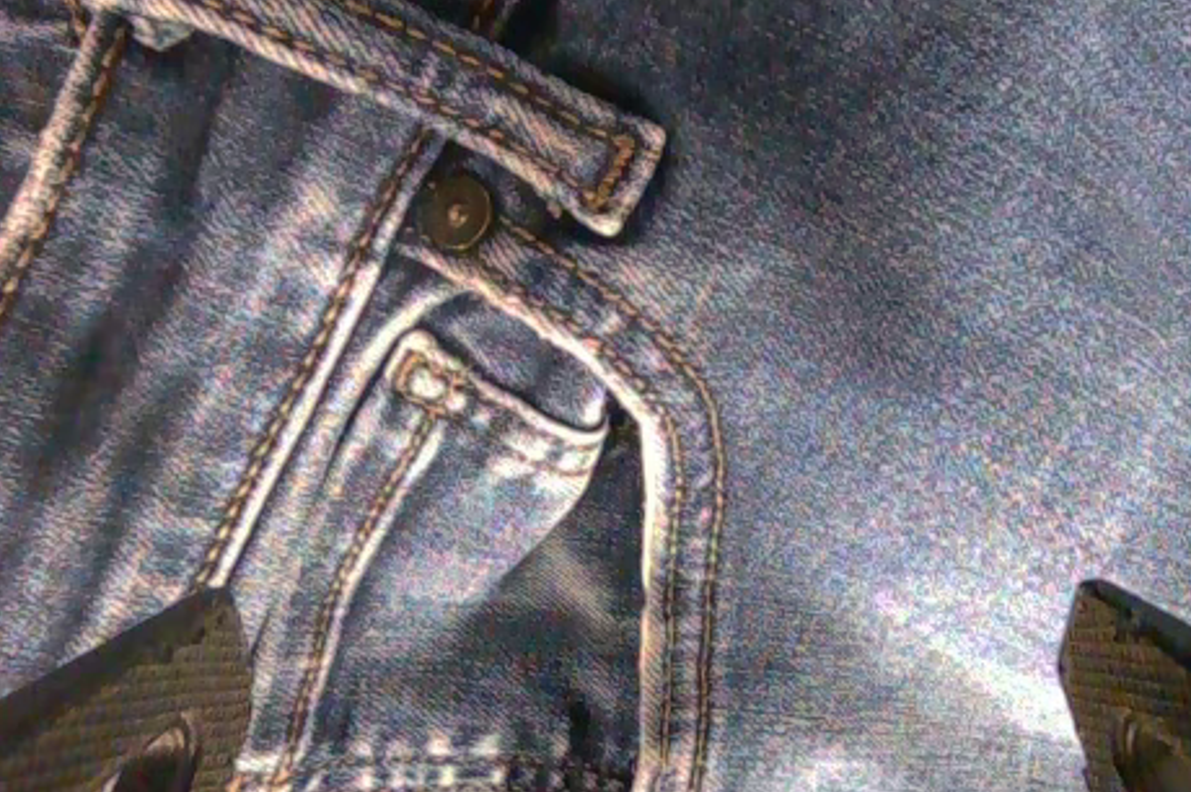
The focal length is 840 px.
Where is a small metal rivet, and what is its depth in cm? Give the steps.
Location: (456, 213)
Opposite edges: (429, 238), (481, 186)
Size in pixels = √((481 − 429)² + (238 − 186)²) = 74 px
Real size ≈ 1.0 cm
Distance = focal length × real size ÷ size in pixels = 840 × 1.0 ÷ 74 = 11.4 cm
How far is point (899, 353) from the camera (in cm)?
12.4
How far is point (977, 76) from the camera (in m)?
0.12
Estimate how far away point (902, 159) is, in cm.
11.8
